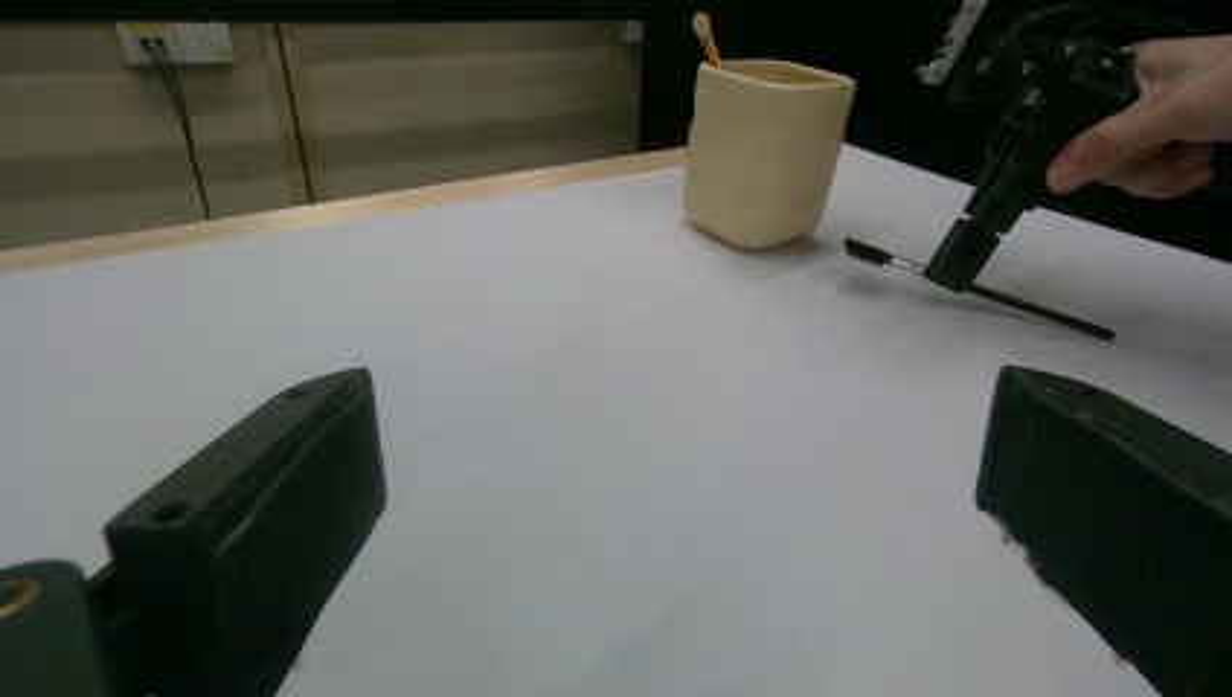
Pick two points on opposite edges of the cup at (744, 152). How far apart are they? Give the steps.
Real size ≈ 9.7 cm
Opposite edges: (690, 145), (834, 164)
Size in the image = sqrt((834 - 690)^2 + (164 - 145)^2) = 145 px
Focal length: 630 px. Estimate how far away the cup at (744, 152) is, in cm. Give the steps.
Distance = focal length * real size / size in the image = 630 * 9.7 / 145 = 42.1 cm
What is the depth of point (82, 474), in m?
0.229
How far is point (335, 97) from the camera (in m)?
1.388
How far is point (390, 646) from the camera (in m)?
0.184
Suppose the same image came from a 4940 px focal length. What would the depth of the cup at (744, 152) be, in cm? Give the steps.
Distance = focal length * real size / size in the image = 4940 * 9.7 / 145 = 330.5 cm
